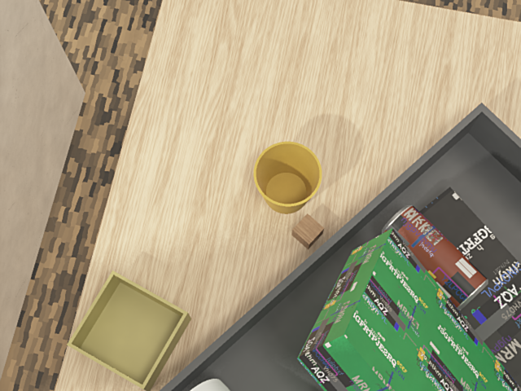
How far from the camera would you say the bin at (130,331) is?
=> Close to 101.7 centimeters.
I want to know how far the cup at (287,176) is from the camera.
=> I'd estimate 107.6 centimeters.
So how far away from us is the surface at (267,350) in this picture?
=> Approximately 100.9 centimeters.
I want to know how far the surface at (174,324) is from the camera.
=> About 101.9 centimeters.
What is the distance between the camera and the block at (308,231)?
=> Roughly 102.7 centimeters from the viewpoint.
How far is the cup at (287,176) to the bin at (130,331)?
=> It comes to 28.5 centimeters.
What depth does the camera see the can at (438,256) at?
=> Close to 96.1 centimeters.
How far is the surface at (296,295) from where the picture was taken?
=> It's roughly 102.9 centimeters from the lens.
